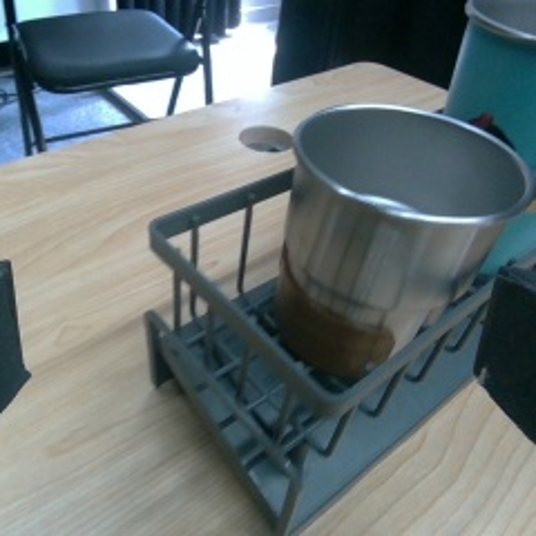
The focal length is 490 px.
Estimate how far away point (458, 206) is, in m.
0.19
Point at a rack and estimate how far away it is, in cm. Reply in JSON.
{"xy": [278, 438], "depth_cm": 16.0}
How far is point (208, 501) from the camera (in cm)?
20.4
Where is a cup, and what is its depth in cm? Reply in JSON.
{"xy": [412, 186], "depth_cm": 20.4}
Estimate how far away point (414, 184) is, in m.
0.20
